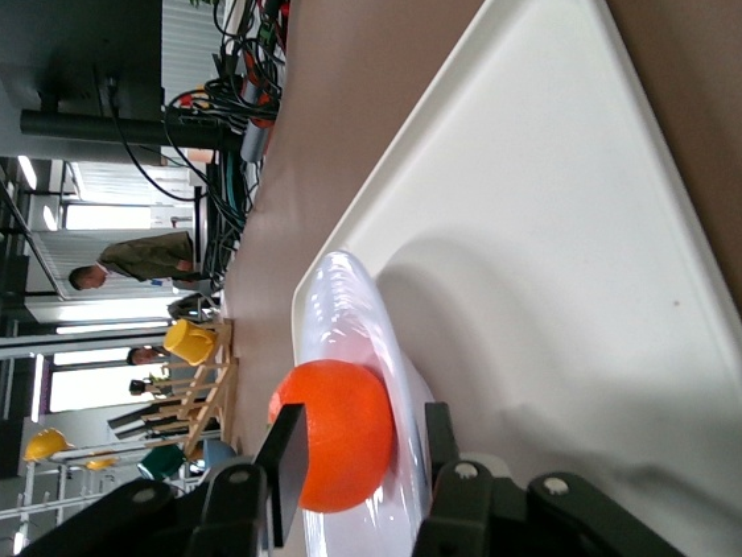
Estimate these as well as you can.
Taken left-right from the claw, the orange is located 1 cm left.
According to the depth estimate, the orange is 20 cm from the camera.
